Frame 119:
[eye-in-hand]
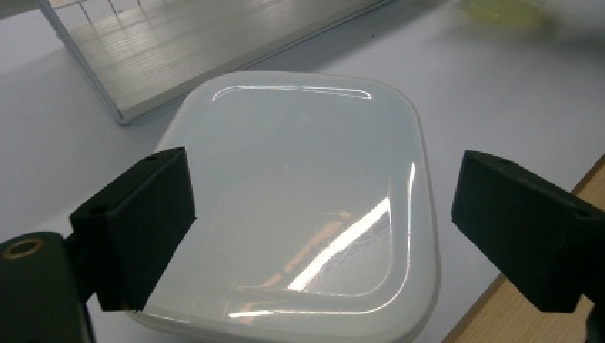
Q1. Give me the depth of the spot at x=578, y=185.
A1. 0.197 m

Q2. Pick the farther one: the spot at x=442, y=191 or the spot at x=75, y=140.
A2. The spot at x=75, y=140

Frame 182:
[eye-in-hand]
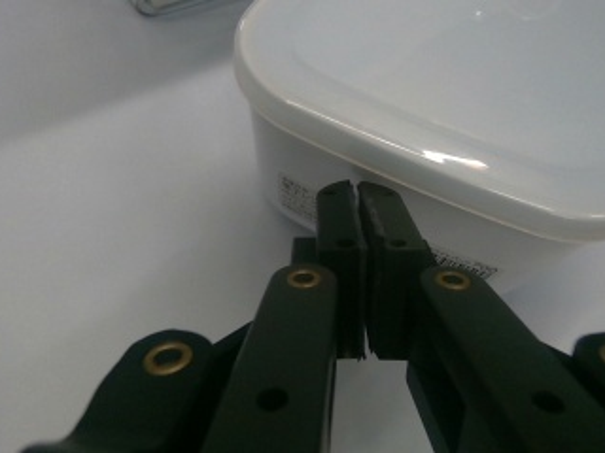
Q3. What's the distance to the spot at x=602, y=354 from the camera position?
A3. 0.059 m

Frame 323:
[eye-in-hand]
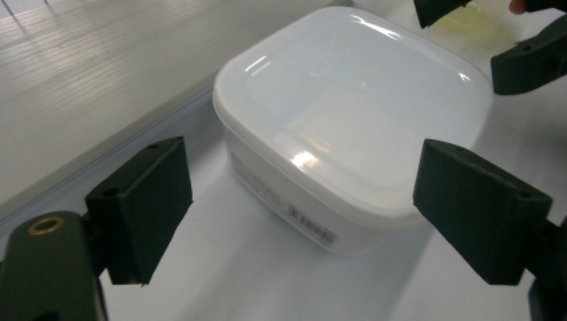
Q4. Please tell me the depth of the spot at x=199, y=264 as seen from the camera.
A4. 0.150 m

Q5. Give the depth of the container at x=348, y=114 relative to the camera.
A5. 0.137 m

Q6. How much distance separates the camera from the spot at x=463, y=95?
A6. 0.143 m

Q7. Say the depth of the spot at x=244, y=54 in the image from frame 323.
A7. 0.145 m

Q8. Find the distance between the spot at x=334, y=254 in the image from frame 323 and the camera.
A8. 0.160 m

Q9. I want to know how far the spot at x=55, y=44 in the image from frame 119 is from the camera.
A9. 0.303 m

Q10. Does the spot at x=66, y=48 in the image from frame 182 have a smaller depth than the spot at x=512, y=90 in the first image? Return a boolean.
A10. True

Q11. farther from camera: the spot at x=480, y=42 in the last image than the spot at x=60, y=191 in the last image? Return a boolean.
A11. True

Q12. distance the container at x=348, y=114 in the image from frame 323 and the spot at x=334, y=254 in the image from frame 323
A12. 0.077 m

